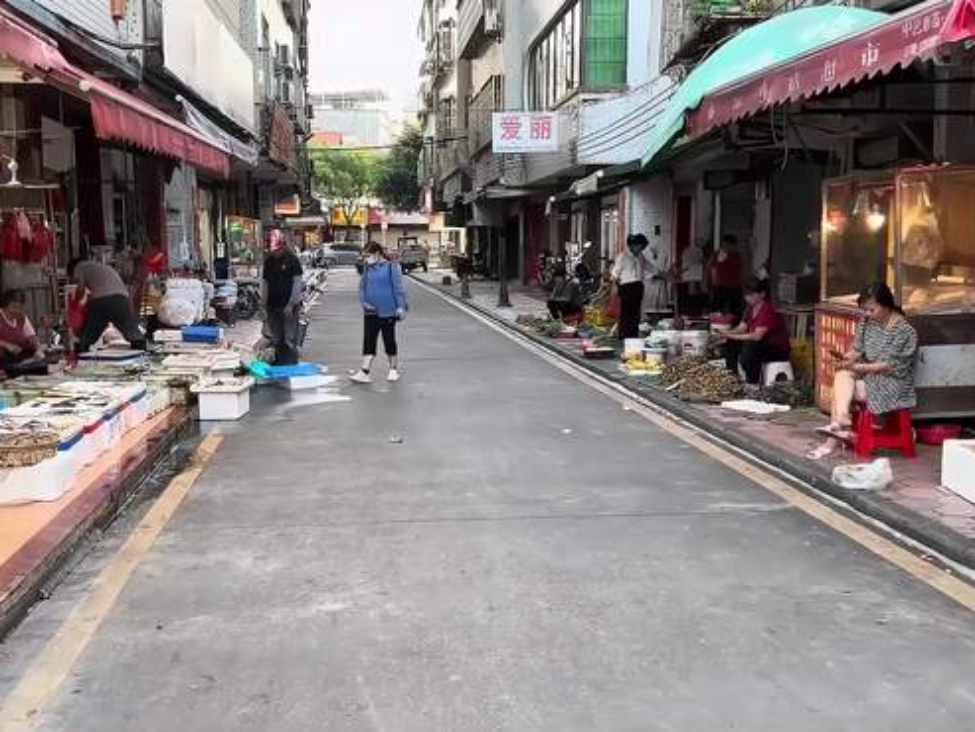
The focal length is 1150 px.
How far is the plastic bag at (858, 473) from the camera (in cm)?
744.5
